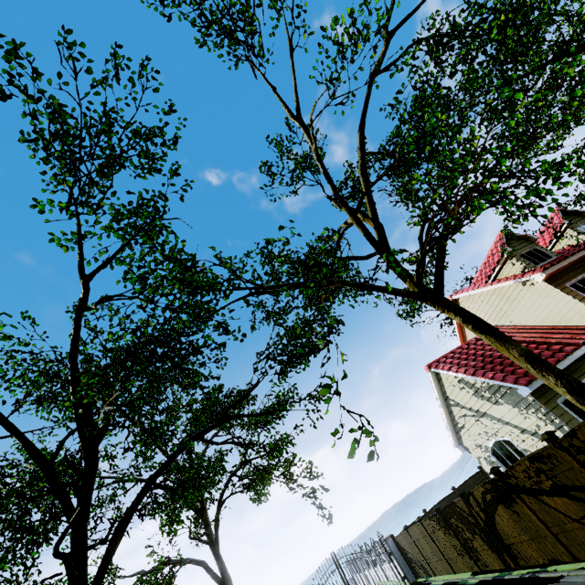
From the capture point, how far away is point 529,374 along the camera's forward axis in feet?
35.4

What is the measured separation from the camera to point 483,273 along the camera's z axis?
664 inches

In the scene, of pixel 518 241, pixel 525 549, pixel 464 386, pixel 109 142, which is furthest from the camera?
pixel 518 241

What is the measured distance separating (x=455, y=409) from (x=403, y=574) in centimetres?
1233

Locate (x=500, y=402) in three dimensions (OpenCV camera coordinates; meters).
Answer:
(8.49, 4.50, 11.94)

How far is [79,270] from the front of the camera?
552 cm

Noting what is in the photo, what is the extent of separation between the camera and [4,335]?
6781 mm

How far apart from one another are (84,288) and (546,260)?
62.4ft

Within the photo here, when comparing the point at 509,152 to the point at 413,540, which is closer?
the point at 509,152

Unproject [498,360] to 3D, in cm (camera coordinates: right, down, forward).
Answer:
(883, 292, 1253)

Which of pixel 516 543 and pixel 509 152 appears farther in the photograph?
pixel 516 543

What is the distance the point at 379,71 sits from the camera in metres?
11.7

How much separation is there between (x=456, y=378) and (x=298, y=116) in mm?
13166

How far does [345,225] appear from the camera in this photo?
15727 millimetres

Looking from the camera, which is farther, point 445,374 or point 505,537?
point 445,374

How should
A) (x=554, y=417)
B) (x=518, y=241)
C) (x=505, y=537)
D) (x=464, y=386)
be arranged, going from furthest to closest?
(x=518, y=241) → (x=464, y=386) → (x=554, y=417) → (x=505, y=537)

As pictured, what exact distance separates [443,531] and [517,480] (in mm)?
7187

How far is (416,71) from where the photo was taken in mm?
10805

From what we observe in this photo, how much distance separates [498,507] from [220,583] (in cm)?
1422

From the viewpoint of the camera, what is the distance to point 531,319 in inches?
575

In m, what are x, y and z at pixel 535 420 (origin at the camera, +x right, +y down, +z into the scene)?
(8.96, 4.74, 10.80)

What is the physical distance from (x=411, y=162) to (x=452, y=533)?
14.7 meters

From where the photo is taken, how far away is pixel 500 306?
1584 cm
